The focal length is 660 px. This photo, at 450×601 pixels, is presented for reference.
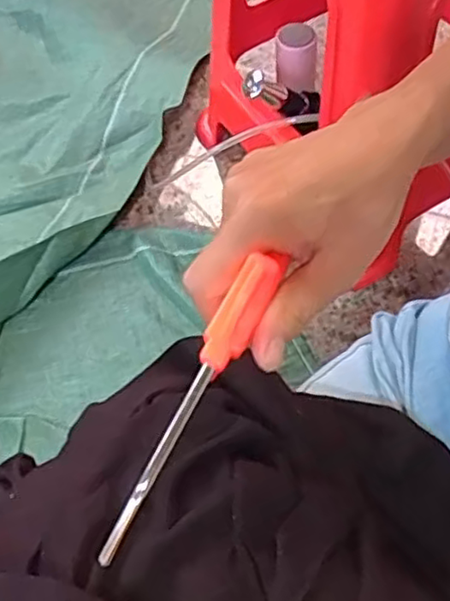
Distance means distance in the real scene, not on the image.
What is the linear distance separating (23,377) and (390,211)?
27.91 inches

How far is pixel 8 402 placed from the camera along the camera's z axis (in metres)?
0.880

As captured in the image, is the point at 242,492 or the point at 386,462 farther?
the point at 386,462

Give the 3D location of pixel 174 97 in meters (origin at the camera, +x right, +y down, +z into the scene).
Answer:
(-0.084, -0.341, 1.079)

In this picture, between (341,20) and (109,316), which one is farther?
(109,316)

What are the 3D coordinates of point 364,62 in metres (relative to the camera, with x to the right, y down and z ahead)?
(0.144, -0.244, 0.660)

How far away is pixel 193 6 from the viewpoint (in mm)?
1239

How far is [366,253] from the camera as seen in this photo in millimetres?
301

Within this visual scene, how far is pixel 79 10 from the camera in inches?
45.83

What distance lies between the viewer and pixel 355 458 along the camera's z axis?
39.7 cm

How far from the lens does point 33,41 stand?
1200 millimetres

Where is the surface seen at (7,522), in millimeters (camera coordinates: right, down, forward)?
(-132, 134, 407)

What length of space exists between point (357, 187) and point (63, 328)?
2.321 feet

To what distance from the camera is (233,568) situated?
1.045 feet

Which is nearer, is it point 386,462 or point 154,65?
point 386,462

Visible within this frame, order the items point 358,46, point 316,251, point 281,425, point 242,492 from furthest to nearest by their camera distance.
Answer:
point 358,46 > point 281,425 > point 242,492 > point 316,251

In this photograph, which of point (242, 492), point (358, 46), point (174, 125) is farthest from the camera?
point (174, 125)

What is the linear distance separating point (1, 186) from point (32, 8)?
40.4cm

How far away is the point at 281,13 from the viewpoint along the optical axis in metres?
0.988

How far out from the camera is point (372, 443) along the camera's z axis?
1.368 feet

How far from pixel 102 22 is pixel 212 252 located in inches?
39.78

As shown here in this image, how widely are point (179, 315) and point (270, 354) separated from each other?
2.060 feet

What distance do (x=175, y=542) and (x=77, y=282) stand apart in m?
0.684
